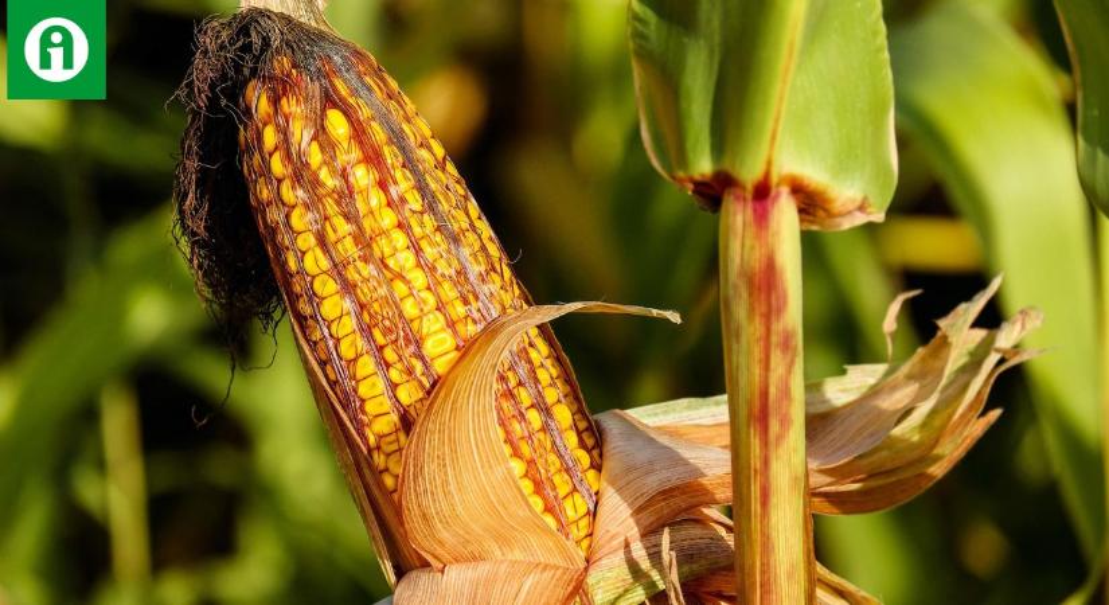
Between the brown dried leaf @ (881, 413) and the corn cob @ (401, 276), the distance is 151 millimetres.
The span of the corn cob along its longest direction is 162 millimetres.
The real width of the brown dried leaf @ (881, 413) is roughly 52 millimetres.
